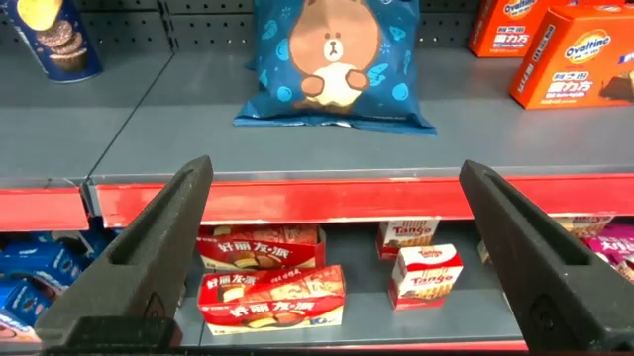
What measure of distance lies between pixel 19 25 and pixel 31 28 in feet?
0.035

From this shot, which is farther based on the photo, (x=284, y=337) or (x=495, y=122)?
(x=284, y=337)

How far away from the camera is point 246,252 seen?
605 millimetres

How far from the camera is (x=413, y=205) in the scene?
304 millimetres

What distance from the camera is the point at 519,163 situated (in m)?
0.302

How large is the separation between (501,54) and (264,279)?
499 mm

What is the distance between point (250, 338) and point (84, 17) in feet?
1.813

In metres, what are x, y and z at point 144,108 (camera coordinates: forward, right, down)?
(0.371, -0.197, -0.078)

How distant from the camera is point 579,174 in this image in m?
0.301

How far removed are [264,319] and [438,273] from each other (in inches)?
11.66

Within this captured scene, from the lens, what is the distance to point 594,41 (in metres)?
0.324

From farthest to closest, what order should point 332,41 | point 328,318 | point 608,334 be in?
point 328,318 → point 332,41 → point 608,334

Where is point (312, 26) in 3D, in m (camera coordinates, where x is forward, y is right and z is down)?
(0.289, -0.005, -0.133)

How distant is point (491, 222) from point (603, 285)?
0.033m

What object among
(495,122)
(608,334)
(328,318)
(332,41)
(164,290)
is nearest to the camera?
(608,334)

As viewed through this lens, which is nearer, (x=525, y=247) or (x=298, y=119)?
(x=525, y=247)

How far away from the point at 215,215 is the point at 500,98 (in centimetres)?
35.5

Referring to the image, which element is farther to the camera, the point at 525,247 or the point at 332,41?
the point at 332,41

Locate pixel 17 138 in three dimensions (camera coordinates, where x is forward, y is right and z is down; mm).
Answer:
(325, -300, -37)

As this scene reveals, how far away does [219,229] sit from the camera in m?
0.585

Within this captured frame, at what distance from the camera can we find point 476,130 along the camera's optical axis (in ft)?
1.139

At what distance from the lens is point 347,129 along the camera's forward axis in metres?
0.340

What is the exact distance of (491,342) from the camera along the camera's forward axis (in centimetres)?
56.8
